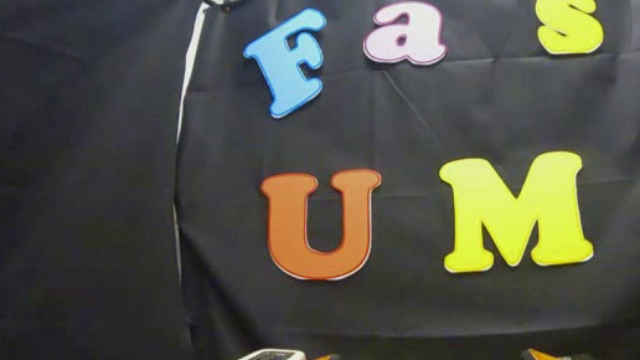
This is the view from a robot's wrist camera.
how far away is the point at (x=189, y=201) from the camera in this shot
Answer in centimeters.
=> Somewhere near 103.5 centimeters.
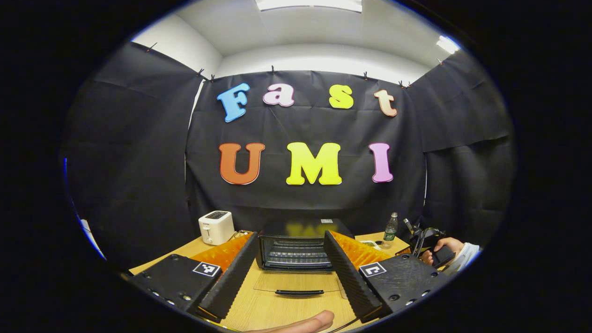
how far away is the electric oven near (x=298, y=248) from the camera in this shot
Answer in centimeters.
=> Somewhere near 55.2 centimeters.
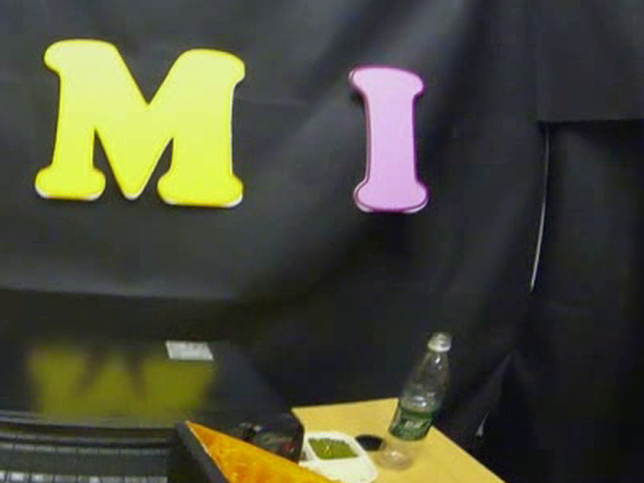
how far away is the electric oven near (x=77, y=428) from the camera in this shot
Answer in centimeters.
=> Somewhere near 32.4 centimeters.
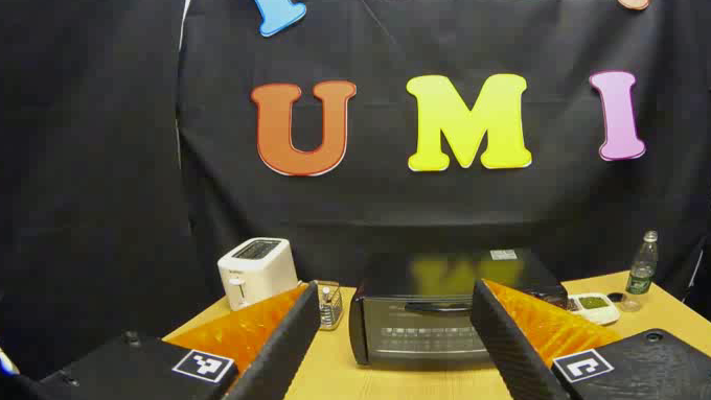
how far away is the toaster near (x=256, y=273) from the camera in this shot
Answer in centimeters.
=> Somewhere near 64.5 centimeters.
